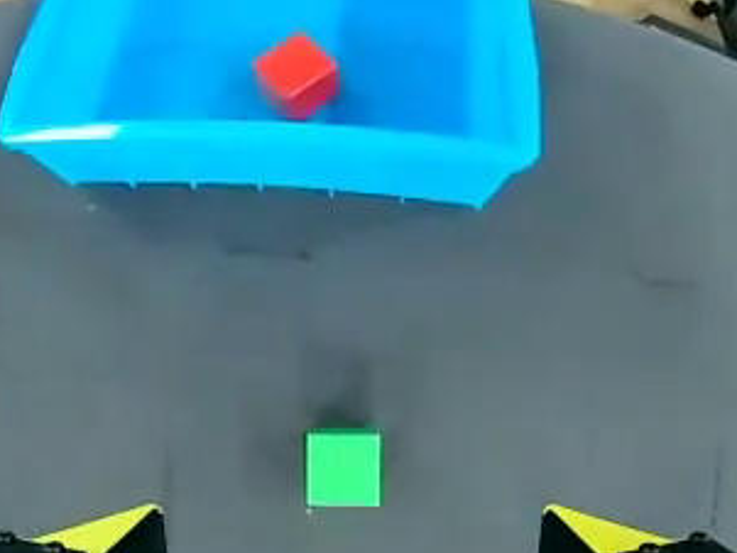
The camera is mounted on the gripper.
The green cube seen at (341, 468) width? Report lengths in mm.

30 millimetres

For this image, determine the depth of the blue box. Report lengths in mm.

201 millimetres

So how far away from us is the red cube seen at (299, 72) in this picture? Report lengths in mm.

212 millimetres

